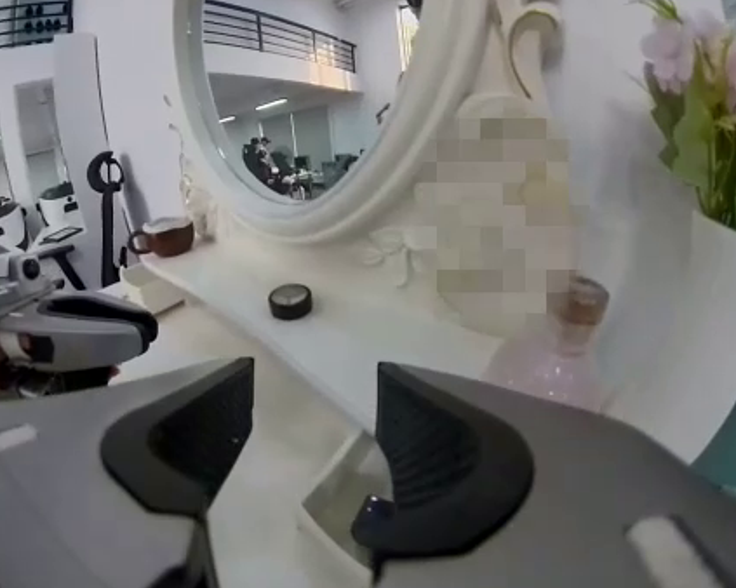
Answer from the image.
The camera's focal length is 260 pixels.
Q1. Compute the depth of the spot at (192, 397) in camera coordinates. Answer in mm. Answer in a sentence.
A1. The image puts the spot at (192, 397) at a depth of 61 millimetres.

Q2. Tell me how much more distant the spot at (225, 72) is than the spot at (362, 359). Answer in mm. Answer in a sentence.
A2. Taking the spot at (362, 359) as the reference, the spot at (225, 72) is farther away by 71 millimetres.

Q3. Is the spot at (508, 129) at a shallower depth than the spot at (371, 246)? Return a boolean.
A3. True

Q4. What's the camera's distance to the spot at (383, 286)? Answer in mm. Answer in a sentence.
A4. The image puts the spot at (383, 286) at a depth of 292 millimetres.

Q5. What distance separates the spot at (220, 108) from the camera? Answer in mm. Answer in a sentence.
A5. The spot at (220, 108) lies at roughly 339 millimetres from the camera.

Q6. Any idea how far the spot at (362, 359) is from the spot at (192, 397)? Answer in mm. Answer in a sentence.
A6. Measured point to point, the spot at (362, 359) and the spot at (192, 397) are 182 millimetres apart.

Q7. How long would a straight line from the spot at (220, 108) to the spot at (383, 286) be? Answer in mm. Answer in a sentence.
A7. The 3D distance between the spot at (220, 108) and the spot at (383, 286) comes to 419 millimetres.

